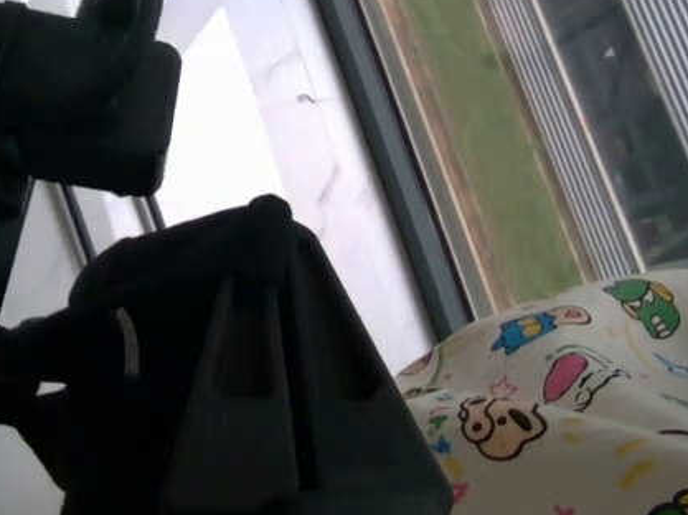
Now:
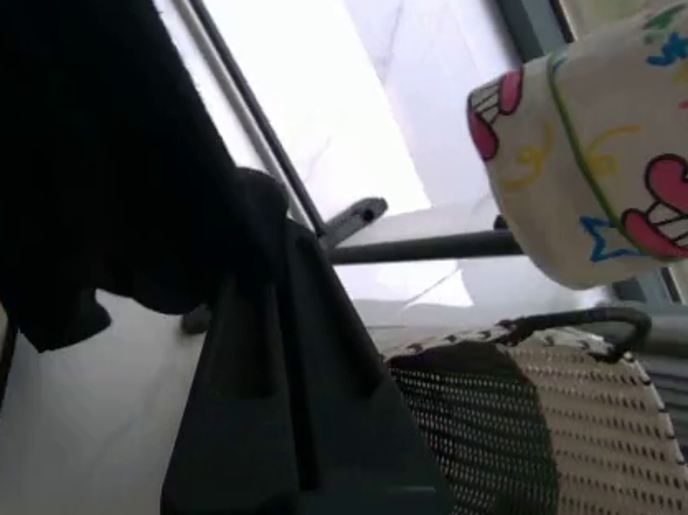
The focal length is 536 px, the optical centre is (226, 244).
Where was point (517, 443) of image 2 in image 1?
out of view
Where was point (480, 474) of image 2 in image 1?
out of view
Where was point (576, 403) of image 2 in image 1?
out of view
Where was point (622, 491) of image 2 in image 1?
out of view
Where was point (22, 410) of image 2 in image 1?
out of view
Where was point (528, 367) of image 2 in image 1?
out of view
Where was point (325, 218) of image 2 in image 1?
hidden
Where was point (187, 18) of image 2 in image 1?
[142, 217]
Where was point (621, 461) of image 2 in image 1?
out of view
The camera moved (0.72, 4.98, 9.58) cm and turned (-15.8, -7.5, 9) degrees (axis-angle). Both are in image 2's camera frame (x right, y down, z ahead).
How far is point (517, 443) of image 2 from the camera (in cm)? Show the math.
Same point in image 1: out of view, so can't triangulate
Depth ~ 66.8 cm
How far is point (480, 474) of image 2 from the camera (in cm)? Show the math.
Same point in image 1: out of view, so can't triangulate
Depth ~ 70.1 cm
